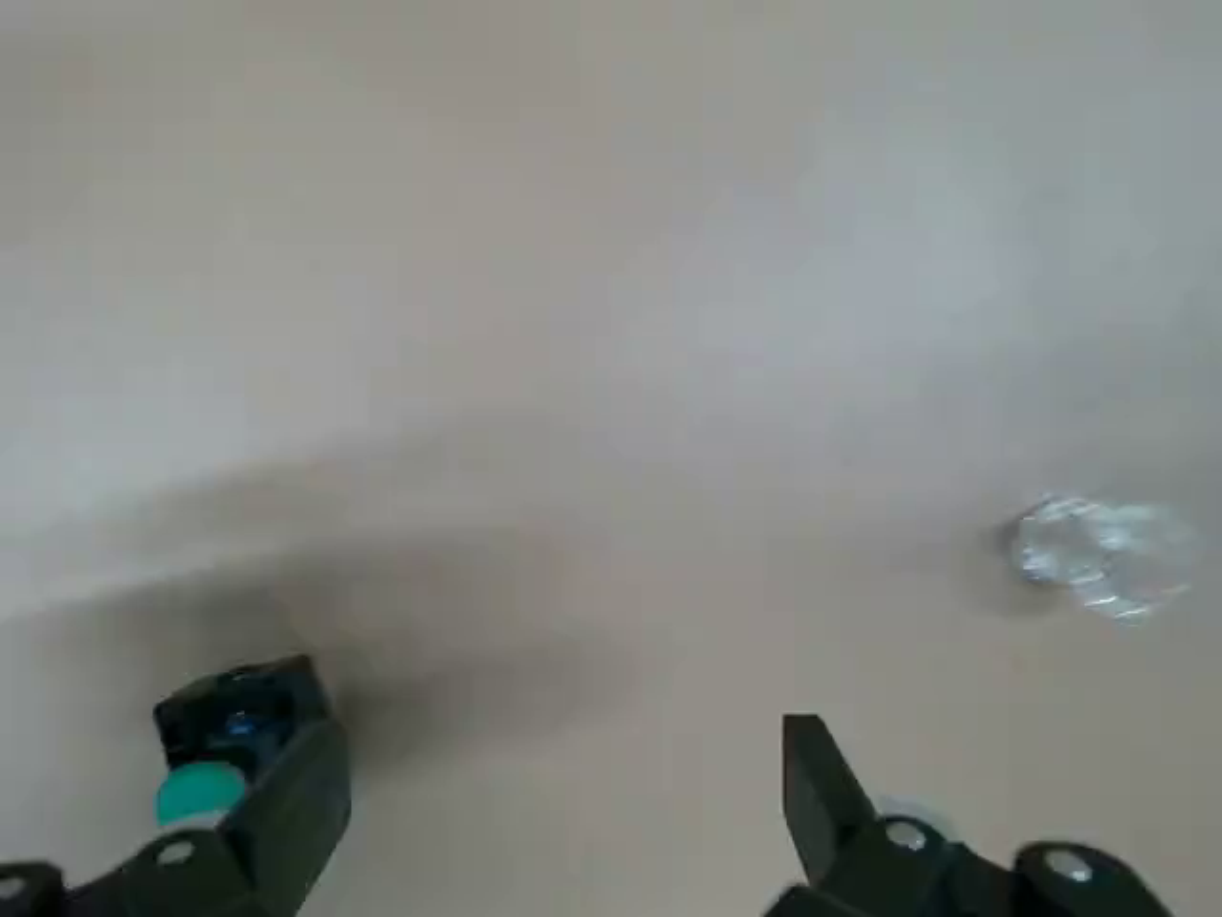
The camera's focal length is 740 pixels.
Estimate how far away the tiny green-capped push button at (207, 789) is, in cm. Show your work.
Actual span ≈ 3.9 cm
Edge pixels: (158, 798), (244, 783)
Apparent span = √((244 − 158)² + (798 − 783)²) = 87 px
Distance = focal length × actual span ÷ apparent span = 740 × 3.9 ÷ 87 = 33.2 cm
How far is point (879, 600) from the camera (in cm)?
40.4
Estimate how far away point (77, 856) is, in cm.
40.8
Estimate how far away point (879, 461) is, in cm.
40.0
